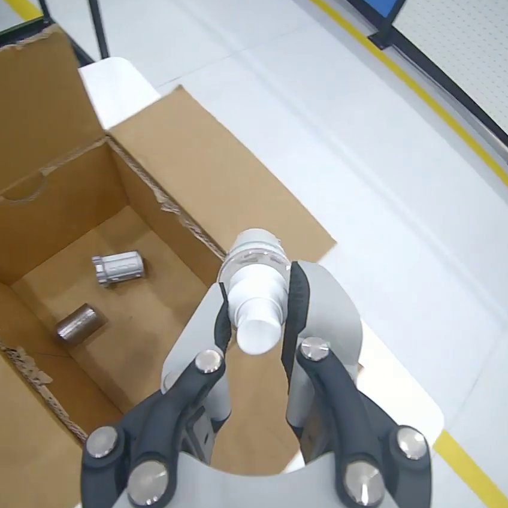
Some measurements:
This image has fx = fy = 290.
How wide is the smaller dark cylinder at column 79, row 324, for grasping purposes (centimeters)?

4.0cm

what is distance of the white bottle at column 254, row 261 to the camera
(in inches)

4.8in or so.

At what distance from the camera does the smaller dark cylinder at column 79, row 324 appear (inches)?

It's 15.3in away.

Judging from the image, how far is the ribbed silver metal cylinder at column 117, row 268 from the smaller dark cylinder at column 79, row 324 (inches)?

Close to 3.5in.

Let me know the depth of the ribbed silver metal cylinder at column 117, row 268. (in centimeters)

It's roughly 41.4cm from the lens.

